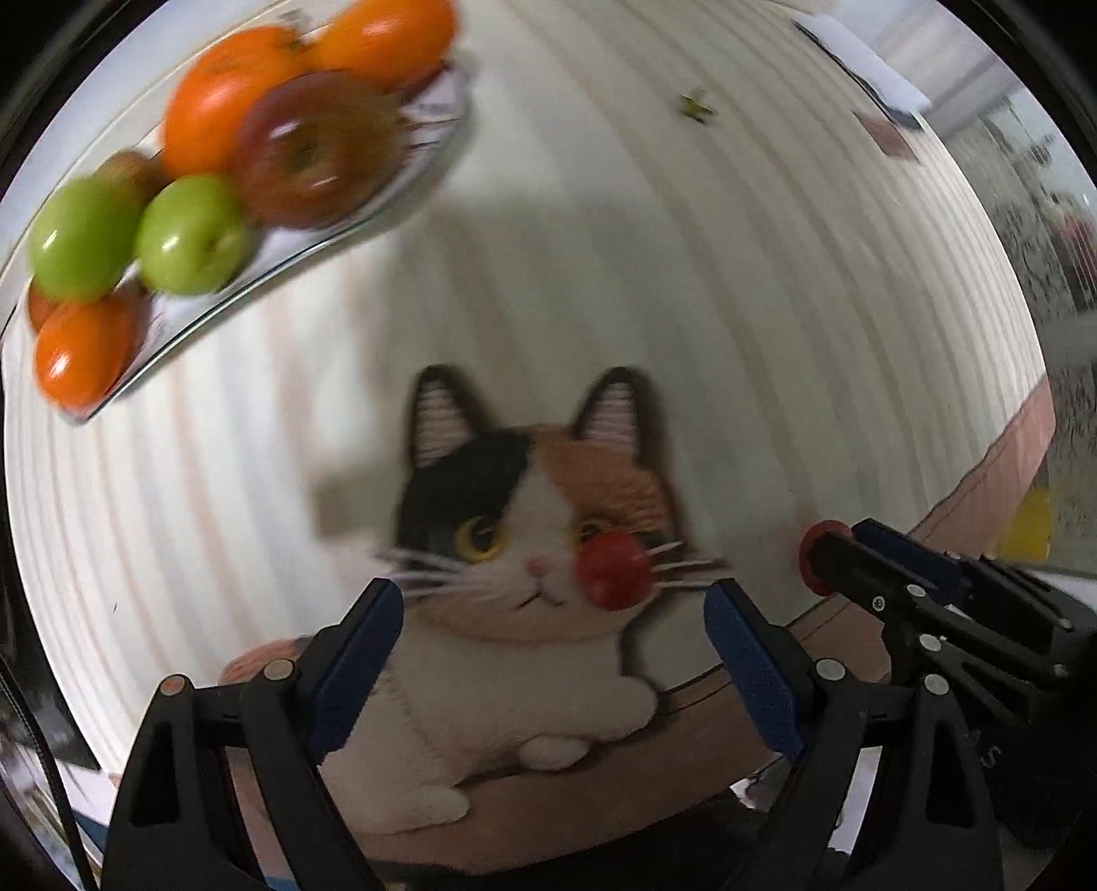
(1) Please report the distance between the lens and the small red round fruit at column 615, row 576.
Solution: Seen from the camera, the small red round fruit at column 615, row 576 lies at a depth of 13.5 cm.
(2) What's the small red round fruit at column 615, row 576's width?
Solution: The real-world width of the small red round fruit at column 615, row 576 is close to 2.6 cm.
